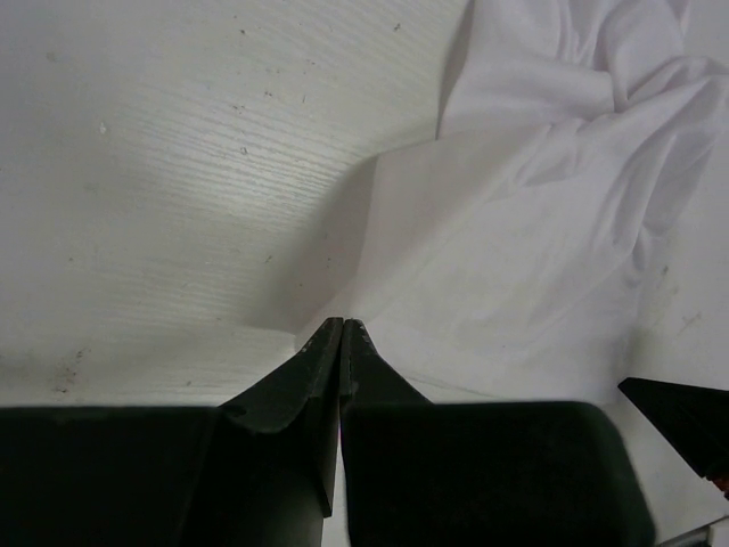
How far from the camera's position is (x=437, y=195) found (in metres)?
0.23

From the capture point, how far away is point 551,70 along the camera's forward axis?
0.27 m

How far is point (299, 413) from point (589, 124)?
30.6 centimetres

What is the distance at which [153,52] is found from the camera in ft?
0.52

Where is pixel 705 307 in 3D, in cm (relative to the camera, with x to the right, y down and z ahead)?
(36.1, 2.8, 45.3)

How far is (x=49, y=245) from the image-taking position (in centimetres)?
14.7

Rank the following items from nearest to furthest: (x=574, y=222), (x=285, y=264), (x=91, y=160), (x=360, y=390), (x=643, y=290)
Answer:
(x=360, y=390) < (x=91, y=160) < (x=285, y=264) < (x=574, y=222) < (x=643, y=290)

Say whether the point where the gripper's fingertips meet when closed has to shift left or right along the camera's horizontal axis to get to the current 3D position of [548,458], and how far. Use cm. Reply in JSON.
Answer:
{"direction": "right", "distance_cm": 1.8}

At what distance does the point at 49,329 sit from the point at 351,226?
4.97 inches

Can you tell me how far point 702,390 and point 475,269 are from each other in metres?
0.21

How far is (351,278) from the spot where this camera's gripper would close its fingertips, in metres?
0.07

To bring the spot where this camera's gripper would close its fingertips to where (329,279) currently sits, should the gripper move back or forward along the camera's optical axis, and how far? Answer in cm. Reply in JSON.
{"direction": "forward", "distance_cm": 5.8}

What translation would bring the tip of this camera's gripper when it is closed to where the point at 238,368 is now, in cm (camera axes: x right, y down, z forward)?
(-4.5, 2.1, 3.8)

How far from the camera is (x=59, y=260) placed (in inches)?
5.87

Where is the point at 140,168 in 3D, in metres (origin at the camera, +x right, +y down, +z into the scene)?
(-0.078, -0.040, 0.159)

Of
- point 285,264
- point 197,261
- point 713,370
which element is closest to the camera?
point 197,261

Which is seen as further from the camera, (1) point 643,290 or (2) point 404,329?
(1) point 643,290

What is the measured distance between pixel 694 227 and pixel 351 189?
1.264 feet

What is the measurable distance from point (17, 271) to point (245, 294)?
0.254 feet

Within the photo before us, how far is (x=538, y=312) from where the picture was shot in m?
0.30

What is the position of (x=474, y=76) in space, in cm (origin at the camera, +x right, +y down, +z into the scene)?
(6.5, -11.1, 24.2)

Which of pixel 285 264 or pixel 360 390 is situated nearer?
pixel 360 390

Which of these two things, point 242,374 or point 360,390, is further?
point 242,374

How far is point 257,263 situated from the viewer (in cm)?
18.8

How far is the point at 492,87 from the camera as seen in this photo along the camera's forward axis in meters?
0.25

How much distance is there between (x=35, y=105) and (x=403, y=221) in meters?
0.15

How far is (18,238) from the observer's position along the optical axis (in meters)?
0.14
